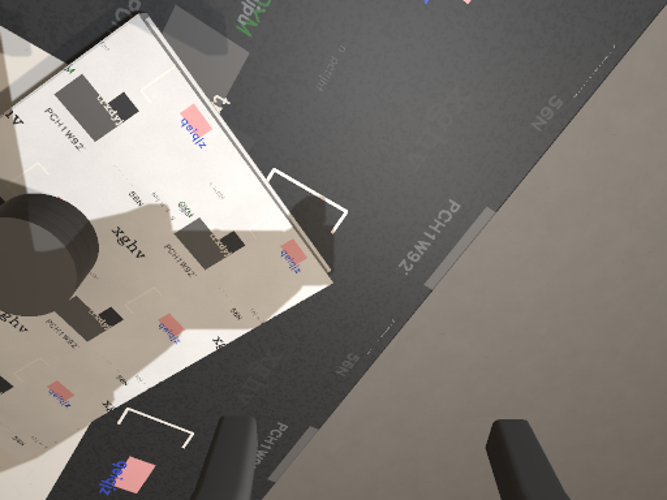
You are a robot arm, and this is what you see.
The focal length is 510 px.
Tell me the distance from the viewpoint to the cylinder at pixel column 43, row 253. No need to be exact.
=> It's roughly 10 inches from the lens.
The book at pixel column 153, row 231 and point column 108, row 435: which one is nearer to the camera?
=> the book at pixel column 153, row 231
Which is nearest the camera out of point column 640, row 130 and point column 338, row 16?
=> Point column 338, row 16 is the nearer one.
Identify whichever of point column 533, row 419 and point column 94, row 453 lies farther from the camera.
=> Point column 533, row 419 is deeper.
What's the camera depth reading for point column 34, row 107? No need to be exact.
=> Around 10 inches.
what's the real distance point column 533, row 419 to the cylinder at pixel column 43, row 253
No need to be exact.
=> Around 62 inches.
